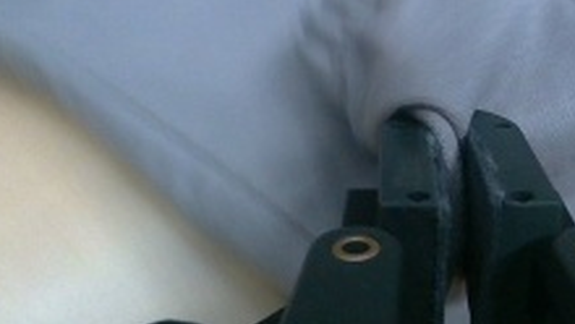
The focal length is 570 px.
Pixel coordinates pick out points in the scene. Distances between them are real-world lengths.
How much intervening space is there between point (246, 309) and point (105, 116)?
6.7 centimetres

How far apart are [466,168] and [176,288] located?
0.09 m

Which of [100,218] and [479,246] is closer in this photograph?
[479,246]

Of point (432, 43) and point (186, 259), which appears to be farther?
point (186, 259)

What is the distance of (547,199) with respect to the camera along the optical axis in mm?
71

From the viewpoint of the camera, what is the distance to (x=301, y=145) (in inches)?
6.23

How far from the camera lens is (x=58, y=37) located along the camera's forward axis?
0.599 feet

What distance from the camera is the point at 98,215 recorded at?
0.523ft

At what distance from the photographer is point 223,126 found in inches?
6.41

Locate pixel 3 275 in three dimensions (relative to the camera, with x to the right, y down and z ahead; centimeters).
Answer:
(-6.8, 2.8, 15.4)

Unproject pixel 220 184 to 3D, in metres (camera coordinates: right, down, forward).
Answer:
(-0.016, 0.005, 0.146)

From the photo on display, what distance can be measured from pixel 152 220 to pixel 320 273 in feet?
0.32

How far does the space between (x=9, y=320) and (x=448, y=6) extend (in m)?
0.12

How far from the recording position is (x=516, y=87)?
0.11 meters

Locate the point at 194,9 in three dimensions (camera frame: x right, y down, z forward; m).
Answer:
(-0.029, -0.049, 0.189)

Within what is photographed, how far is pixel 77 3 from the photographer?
189 millimetres

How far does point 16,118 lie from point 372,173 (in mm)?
102

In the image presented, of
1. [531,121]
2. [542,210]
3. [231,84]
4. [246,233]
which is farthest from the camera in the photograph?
[231,84]

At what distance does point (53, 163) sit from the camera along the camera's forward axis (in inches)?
6.60

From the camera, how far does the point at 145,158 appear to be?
15.7 centimetres

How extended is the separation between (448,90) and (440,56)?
1.0 centimetres

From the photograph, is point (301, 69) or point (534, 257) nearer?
point (534, 257)

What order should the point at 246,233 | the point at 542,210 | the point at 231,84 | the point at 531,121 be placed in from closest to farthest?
the point at 542,210 < the point at 531,121 < the point at 246,233 < the point at 231,84
